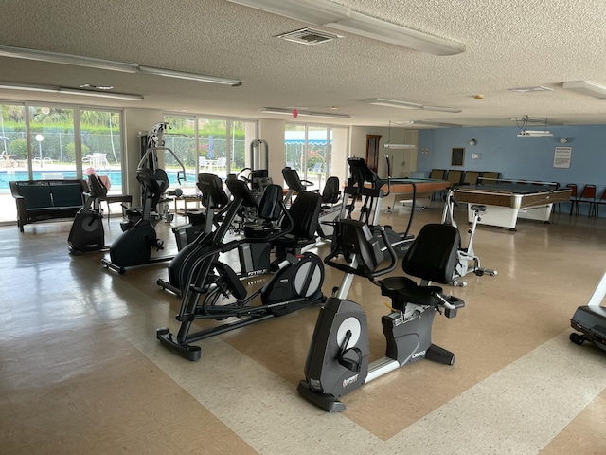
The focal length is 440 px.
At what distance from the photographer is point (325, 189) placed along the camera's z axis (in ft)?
26.8

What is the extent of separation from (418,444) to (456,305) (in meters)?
1.01

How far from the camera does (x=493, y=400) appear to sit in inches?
112

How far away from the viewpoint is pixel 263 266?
5.23 metres

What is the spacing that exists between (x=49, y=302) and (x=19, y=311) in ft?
0.92

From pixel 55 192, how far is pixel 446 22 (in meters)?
8.00

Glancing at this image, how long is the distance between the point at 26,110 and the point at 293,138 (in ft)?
23.9

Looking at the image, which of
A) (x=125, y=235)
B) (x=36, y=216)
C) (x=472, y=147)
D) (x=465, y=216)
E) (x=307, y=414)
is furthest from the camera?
(x=472, y=147)

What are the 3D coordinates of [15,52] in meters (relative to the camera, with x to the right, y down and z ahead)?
(-2.55, -1.55, 3.87)

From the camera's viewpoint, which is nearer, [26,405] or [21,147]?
[26,405]

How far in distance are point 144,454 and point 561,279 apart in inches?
213

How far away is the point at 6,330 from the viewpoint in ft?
12.3

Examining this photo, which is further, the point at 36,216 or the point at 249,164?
the point at 249,164

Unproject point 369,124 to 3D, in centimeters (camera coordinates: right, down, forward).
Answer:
(212, -327, 1387)

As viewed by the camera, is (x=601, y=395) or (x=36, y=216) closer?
(x=601, y=395)

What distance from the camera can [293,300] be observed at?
4.26m

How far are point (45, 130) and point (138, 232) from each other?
17.6 feet

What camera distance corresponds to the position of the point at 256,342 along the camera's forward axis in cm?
364

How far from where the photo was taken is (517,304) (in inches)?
185

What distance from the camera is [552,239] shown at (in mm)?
8289

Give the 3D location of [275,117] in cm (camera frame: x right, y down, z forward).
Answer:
(-75, -296, 1167)

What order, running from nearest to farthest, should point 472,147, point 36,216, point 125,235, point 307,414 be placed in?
1. point 307,414
2. point 125,235
3. point 36,216
4. point 472,147

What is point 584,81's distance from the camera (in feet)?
15.6
